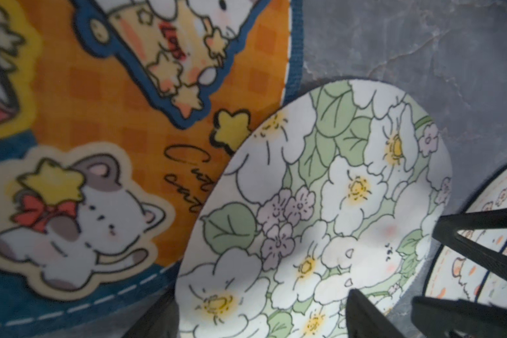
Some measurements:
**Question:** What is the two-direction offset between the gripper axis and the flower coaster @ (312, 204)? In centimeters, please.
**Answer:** Right: 2.8cm, up: 3.1cm

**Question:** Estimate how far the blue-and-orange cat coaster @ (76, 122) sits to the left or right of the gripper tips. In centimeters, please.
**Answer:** Left: 5.2cm

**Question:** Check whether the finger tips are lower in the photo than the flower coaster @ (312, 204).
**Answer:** Yes

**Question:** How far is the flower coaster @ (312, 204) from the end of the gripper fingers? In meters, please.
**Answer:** About 0.049m

